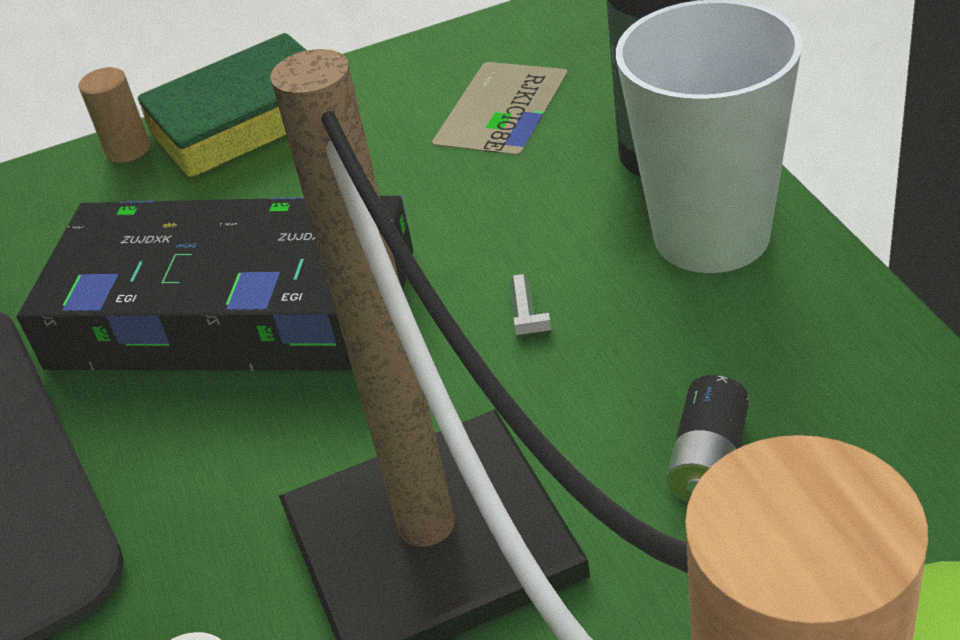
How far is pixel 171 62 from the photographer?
2.125 meters

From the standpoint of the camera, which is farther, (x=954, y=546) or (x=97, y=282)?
(x=97, y=282)

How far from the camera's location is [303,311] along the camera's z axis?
59.9 centimetres

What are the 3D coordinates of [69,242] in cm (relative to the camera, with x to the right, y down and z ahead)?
(-20.6, -3.9, 66.2)

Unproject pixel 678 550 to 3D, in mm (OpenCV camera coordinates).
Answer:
(31, 35, 204)

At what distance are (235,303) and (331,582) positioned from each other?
156 mm

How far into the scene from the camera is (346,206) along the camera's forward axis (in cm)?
39.4

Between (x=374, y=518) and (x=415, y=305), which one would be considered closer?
(x=374, y=518)

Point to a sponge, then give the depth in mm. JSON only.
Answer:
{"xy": [219, 107], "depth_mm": 758}

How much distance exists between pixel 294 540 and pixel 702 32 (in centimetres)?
29.9

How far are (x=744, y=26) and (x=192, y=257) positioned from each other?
28.3cm

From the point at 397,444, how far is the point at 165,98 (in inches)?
14.72

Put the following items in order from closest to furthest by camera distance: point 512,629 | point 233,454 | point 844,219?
point 512,629
point 233,454
point 844,219

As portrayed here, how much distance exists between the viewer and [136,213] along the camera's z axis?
26.50 inches

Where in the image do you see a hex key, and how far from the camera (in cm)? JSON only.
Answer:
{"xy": [526, 310], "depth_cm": 62.3}

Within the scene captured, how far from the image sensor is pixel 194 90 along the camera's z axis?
2.543ft

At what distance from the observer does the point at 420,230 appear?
692 millimetres

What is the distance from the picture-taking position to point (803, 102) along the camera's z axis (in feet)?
5.946

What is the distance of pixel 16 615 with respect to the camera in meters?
0.529
